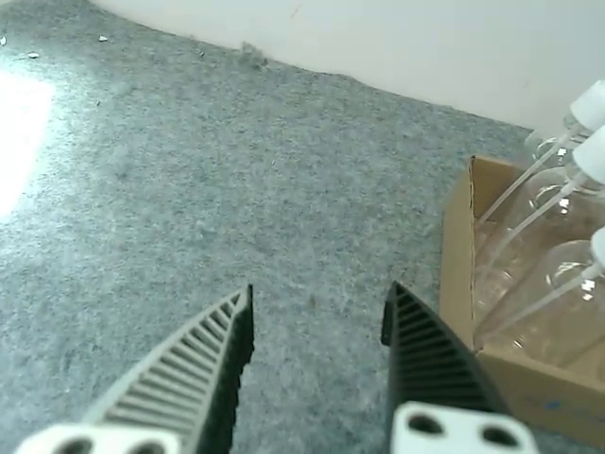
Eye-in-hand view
What depth does the camera see the surface at (x=113, y=55) at? In inches, please. -> 15.9 in
Find the distance between the surface at (x=197, y=96) and the camera. In inches, please. -> 15.1 in
If I'm looking through this camera, how far away is the surface at (x=429, y=234)? In inches, please. -> 12.4 in
How far is the surface at (x=355, y=180) from me, looking through this camera? In inches, please. -> 13.3 in
Figure out the depth difference between the surface at (x=186, y=148) and the closer surface at (x=30, y=371)
In inches, please. -> 4.9 in
In this picture, how far from the camera is the surface at (x=522, y=61)? In inches, please. -> 16.7 in
Please compute the straight-line distance between the surface at (x=522, y=61) and the surface at (x=197, y=96). In inches, please. -> 12.6 in
